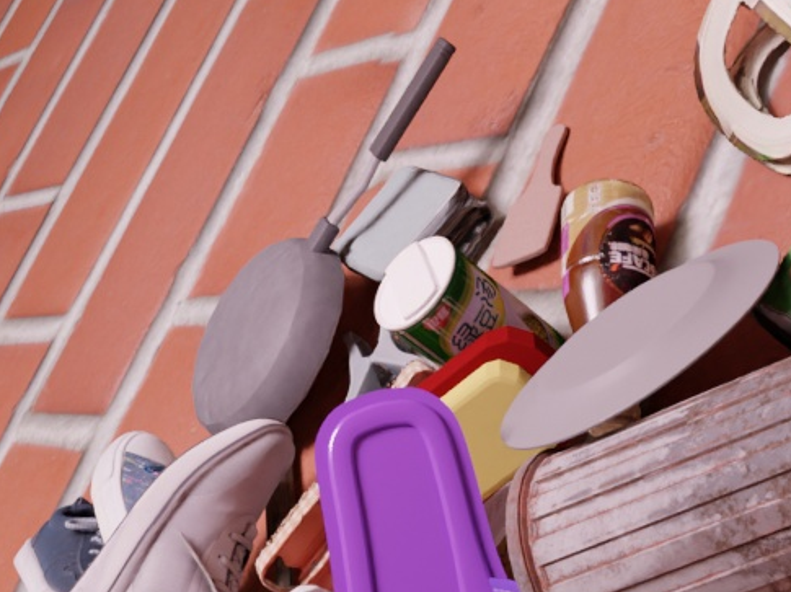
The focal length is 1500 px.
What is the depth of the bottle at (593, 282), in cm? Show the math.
Edges: (606, 179), (617, 430)
True span parallel to the image plane ≈ 15.5 cm
Span in pixels = sqrt((617 - 606)^2 + (430 - 179)^2) = 251 px
Distance = focal length * true span / span in pixels = 1500 * 15.5 / 251 = 92.6 cm
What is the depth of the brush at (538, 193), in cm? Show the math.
Edges: (564, 125), (490, 271)
True span parallel to the image plane ≈ 11.8 cm
Span in pixels = sqrt((564 - 490)^2 + (271 - 125)^2) = 164 px
Distance = focal length * true span / span in pixels = 1500 * 11.8 / 164 = 107.9 cm
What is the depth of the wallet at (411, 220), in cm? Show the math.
Edges: (457, 179), (371, 280)
True span parallel to the image plane ≈ 10.2 cm
Span in pixels = sqrt((457 - 371)^2 + (280 - 179)^2) = 133 px
Distance = focal length * true span / span in pixels = 1500 * 10.2 / 133 = 115.0 cm
